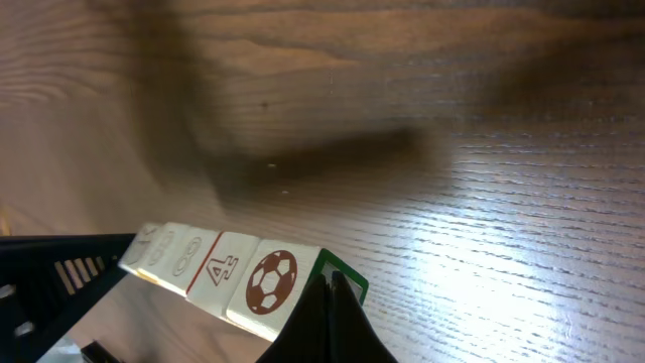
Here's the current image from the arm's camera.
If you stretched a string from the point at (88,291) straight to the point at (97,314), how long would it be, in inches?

15.0

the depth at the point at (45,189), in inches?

18.7

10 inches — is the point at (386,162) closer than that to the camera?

yes

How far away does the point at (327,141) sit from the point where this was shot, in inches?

6.6

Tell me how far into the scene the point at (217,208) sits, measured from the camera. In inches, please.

9.4

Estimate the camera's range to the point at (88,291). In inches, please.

7.4

